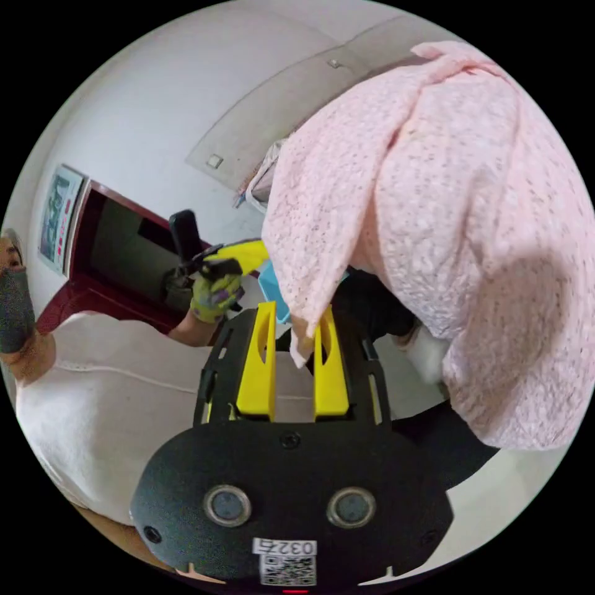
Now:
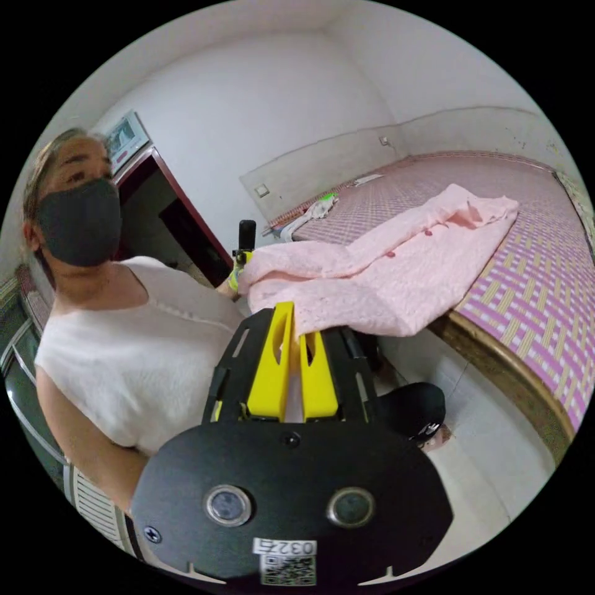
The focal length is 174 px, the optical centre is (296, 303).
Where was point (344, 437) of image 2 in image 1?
on the gripper
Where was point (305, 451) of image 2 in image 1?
on the gripper
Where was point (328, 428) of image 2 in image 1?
on the gripper
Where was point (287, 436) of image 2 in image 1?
on the gripper
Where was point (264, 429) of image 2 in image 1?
on the gripper
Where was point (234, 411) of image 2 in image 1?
on the gripper
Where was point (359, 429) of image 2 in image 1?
on the gripper
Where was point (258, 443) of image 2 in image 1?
on the gripper
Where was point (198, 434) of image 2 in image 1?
on the gripper
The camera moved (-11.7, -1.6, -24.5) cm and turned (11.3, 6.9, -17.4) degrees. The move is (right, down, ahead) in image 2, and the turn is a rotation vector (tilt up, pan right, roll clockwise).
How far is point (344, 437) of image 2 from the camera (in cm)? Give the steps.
Same point in image 1: it moves with the camera, so can't triangulate
Estimated depth ≈ 4.4 cm
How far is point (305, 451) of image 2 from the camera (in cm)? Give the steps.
Same point in image 1: it moves with the camera, so can't triangulate
Estimated depth ≈ 4.1 cm
